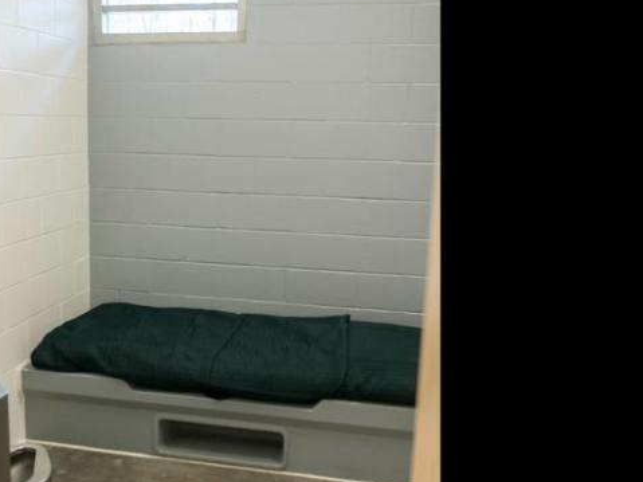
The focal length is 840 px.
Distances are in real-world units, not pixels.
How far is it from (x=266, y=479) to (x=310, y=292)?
1.02 m

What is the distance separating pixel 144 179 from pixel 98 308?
0.63m

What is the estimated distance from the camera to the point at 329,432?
3116 millimetres

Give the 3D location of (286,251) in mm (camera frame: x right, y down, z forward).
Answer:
(-157, 48, 3853)

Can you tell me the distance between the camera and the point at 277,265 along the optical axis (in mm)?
3865

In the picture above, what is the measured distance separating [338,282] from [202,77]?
110cm

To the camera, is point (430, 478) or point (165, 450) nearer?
point (430, 478)

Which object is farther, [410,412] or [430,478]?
[410,412]

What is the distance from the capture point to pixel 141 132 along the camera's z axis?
3.82 meters

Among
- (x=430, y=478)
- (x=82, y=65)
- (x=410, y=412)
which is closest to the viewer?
(x=430, y=478)

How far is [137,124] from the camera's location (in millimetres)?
3816

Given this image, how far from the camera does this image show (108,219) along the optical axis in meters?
3.87

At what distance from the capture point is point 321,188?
3.80m

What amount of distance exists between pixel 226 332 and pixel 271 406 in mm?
489

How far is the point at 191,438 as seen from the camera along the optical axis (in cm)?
334

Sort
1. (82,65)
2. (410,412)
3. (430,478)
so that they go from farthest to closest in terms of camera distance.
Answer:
(82,65) > (410,412) > (430,478)

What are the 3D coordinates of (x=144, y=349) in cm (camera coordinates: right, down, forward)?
(-67, 42, 318)

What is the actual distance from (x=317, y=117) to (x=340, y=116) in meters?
0.10

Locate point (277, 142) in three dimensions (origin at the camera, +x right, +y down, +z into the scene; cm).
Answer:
(-20, -44, 379)

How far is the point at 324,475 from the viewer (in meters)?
3.15

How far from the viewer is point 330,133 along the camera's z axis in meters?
3.76

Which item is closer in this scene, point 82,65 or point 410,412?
point 410,412

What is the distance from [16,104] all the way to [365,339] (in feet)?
5.45
